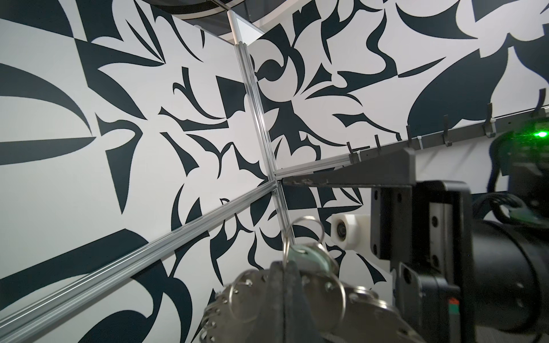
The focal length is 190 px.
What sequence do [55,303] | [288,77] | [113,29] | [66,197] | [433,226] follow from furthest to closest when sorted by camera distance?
[288,77]
[113,29]
[66,197]
[55,303]
[433,226]

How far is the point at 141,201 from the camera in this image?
1.286 ft

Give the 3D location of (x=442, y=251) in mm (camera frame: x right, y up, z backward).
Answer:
(85, -43, -102)

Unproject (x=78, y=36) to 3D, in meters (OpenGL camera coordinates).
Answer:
(-0.374, 0.219, -0.351)

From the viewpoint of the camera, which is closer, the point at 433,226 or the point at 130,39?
the point at 433,226

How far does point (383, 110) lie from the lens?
563mm

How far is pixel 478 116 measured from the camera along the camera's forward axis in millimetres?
466

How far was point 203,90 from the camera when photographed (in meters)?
0.573

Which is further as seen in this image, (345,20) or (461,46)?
(345,20)

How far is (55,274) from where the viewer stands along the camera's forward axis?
0.939ft

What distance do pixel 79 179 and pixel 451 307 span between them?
1.587 ft

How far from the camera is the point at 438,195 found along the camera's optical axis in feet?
0.357

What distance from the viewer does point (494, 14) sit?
429 millimetres

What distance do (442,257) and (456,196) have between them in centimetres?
3.1

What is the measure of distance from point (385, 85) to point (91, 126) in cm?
69.2

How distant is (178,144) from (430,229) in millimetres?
509

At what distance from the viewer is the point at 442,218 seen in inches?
4.05
